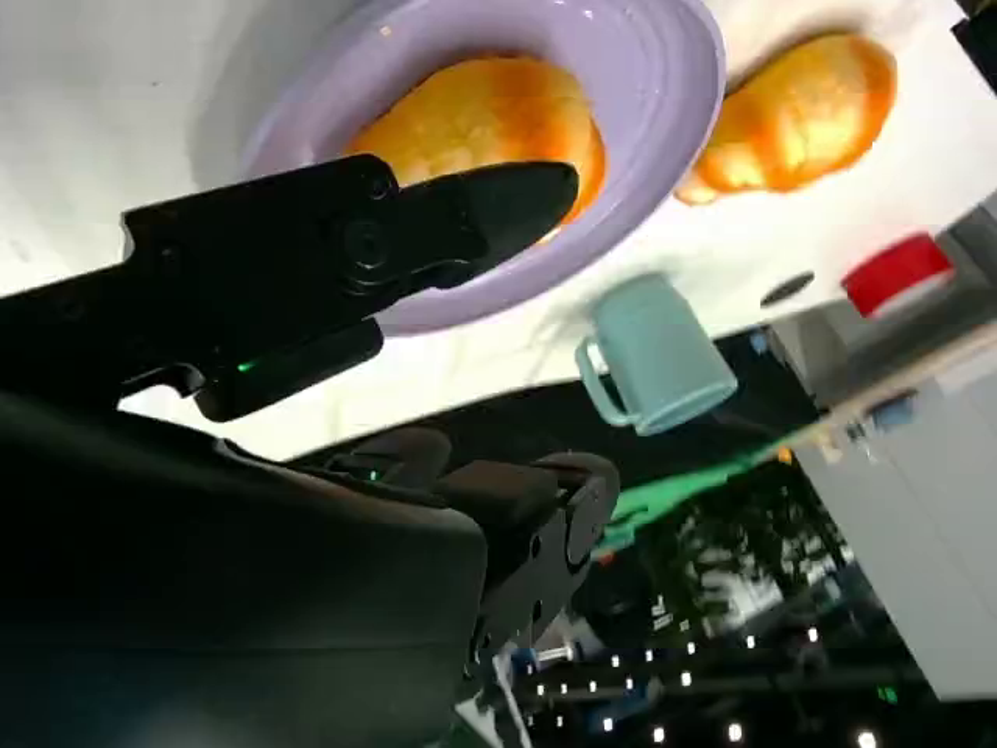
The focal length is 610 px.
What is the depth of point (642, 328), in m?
0.419
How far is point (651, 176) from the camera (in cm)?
28.3
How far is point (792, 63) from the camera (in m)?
0.260
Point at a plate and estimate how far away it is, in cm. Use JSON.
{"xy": [656, 109], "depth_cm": 25.4}
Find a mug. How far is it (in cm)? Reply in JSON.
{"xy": [656, 360], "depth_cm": 40.9}
